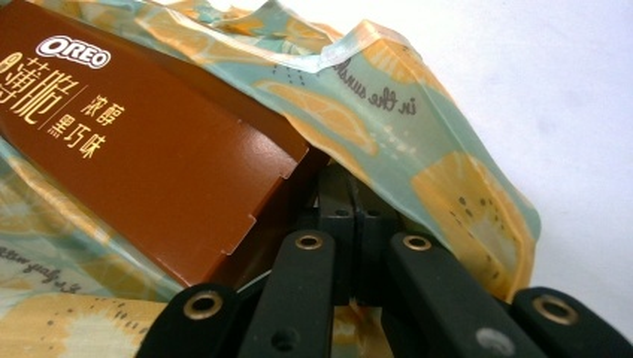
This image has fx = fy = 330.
How much is the distance from point (381, 170) to the box near (141, 157) in cm?
=> 6.6 cm
How much is the distance from point (517, 57) to point (18, 117) in cm?
=> 21.0 cm
How much is the distance from point (532, 176) to point (602, 17) in cm?
=> 10.1 cm
How much is the distance from point (248, 242) to point (433, 176) in cm?
=> 5.1 cm
How far does the box near (141, 157) lie from the point of view of this shot in cm?
=> 8.9 cm
Find the depth of point (517, 57). Give it in cm.
=> 15.2 cm
is point (602, 17) closer than 10 cm to the camera
=> no
